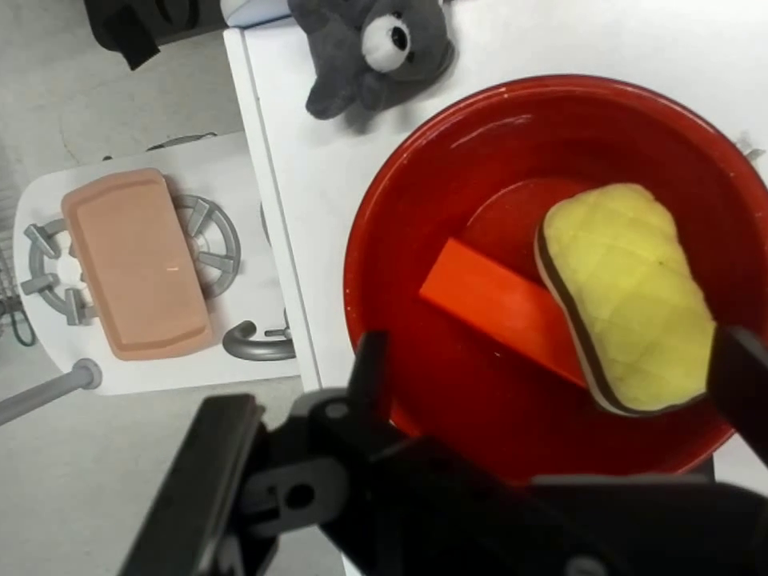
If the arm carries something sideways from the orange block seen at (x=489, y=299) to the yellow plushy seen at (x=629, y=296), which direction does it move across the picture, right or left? right
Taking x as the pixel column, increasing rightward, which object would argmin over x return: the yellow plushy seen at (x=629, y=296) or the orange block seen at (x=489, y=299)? the orange block
